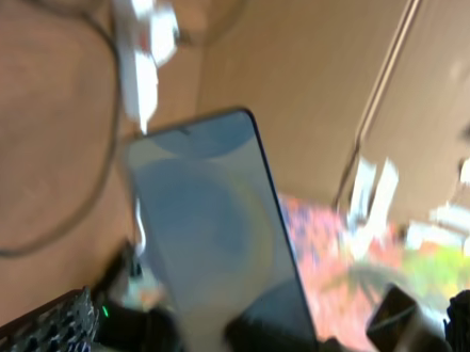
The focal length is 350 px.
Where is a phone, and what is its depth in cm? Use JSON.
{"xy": [220, 255], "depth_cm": 19.2}
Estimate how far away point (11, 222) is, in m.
0.30
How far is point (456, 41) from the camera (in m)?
0.78
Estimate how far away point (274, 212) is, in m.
0.19
